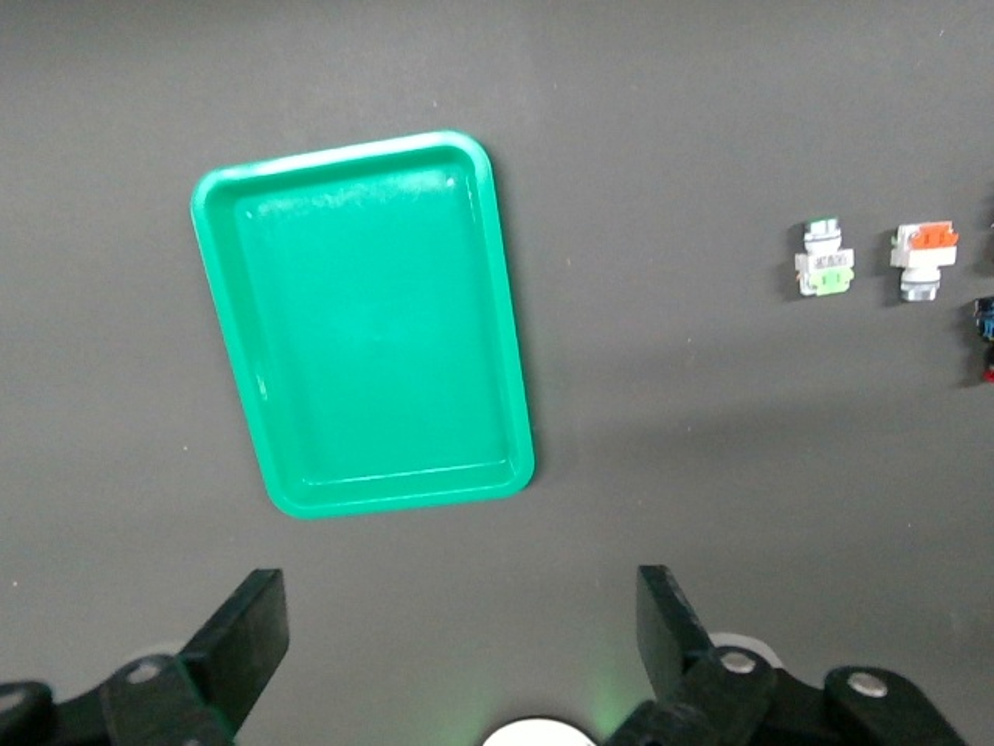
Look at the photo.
1. In this image, is the green tray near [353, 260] less than 30 cm from the tips of the fingers? Format: JSON
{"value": false}
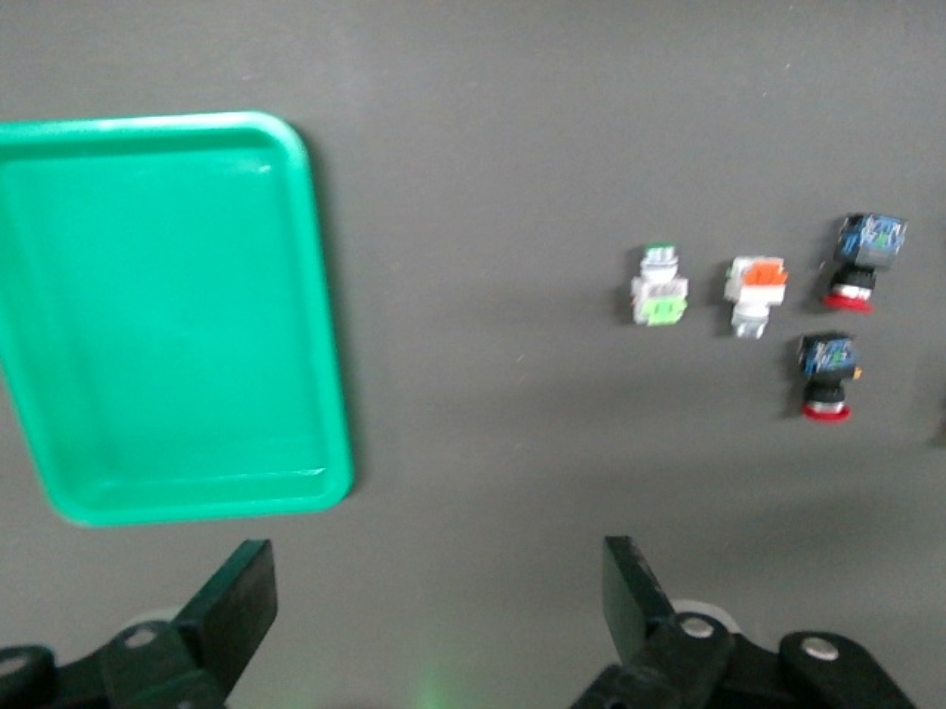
2. In this image, is the green tray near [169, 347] less than 26 cm from the tips of the fingers? Format: JSON
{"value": false}
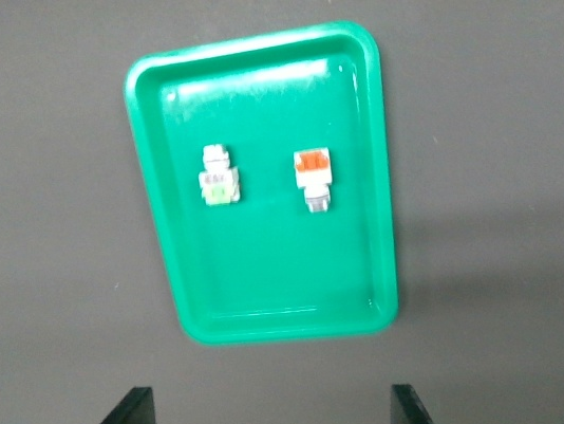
3. In this image, is the green tray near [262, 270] less than 10 cm from the tips of the fingers? Format: JSON
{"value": false}
